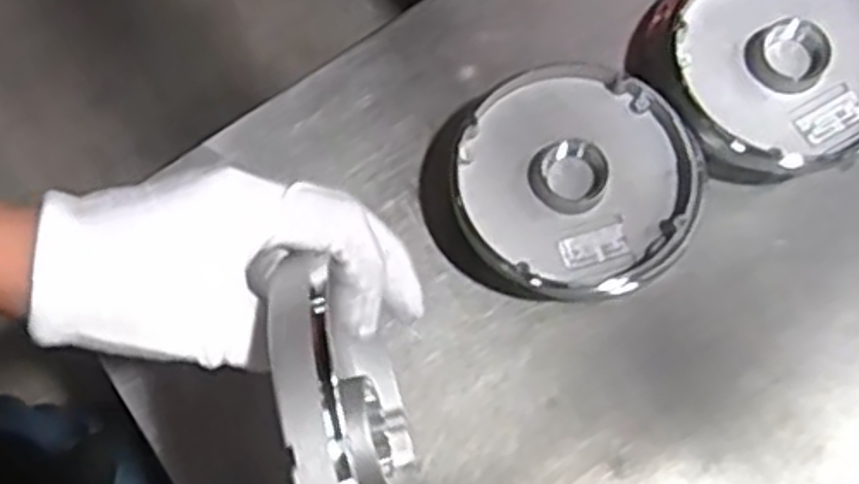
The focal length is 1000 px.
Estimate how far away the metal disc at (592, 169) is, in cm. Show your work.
Opposite edges: (451, 182), (704, 182)
Physical size ≈ 15.6 cm
Apparent size = 704 - 451 = 253 px
Depth = focal length · physical size / apparent size = 1000 · 15.6 / 253 = 61.7 cm
